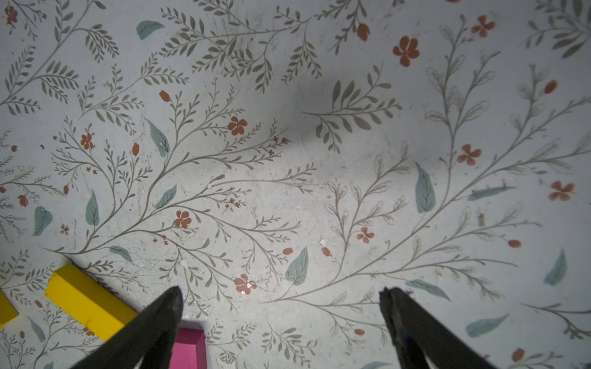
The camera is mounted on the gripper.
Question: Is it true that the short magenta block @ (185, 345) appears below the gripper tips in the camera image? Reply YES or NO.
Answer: YES

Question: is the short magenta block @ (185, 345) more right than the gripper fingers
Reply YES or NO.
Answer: NO

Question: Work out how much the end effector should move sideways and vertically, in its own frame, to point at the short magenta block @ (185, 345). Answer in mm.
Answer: left: 89 millimeters / down: 113 millimeters

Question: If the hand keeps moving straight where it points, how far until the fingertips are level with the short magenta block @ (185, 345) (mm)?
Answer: 39 millimeters

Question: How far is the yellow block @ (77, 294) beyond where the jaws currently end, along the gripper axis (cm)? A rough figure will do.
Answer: 6 centimeters

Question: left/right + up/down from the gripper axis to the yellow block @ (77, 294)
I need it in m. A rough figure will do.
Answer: left: 0.19 meters / down: 0.08 meters

